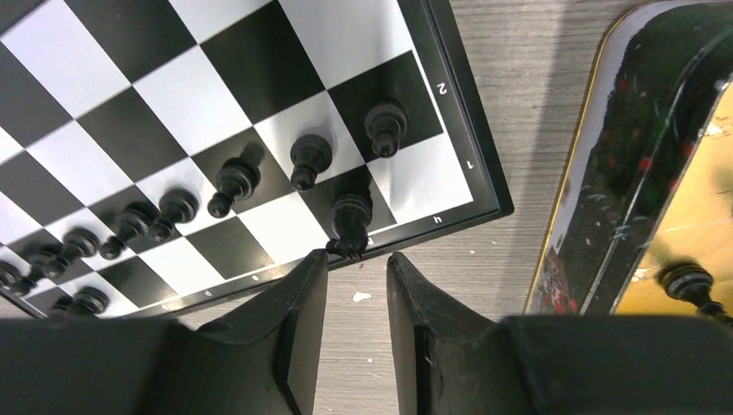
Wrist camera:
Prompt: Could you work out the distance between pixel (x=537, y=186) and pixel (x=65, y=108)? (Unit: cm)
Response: About 19.3 centimeters.

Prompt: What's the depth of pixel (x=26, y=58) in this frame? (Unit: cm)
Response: 13.0 centimeters, roughly.

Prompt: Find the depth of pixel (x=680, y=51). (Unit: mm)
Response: It's roughly 95 millimeters from the lens.

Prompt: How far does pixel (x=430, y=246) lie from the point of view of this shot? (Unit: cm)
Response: Somewhere near 18.8 centimeters.

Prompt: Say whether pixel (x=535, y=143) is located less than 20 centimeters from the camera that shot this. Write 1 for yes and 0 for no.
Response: 1

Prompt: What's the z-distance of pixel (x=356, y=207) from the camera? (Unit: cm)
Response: Maybe 15.0 centimeters.

